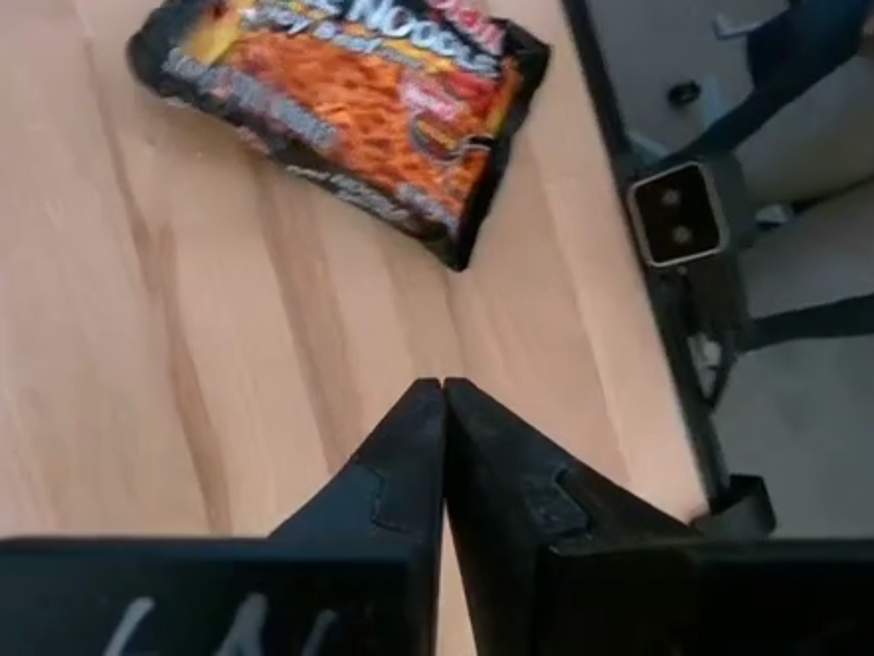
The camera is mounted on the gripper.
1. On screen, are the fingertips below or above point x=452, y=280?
below
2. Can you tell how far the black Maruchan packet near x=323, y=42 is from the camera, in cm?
24.0cm
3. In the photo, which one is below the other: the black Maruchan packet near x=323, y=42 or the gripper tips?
the gripper tips
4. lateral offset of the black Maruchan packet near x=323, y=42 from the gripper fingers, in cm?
3.5cm left
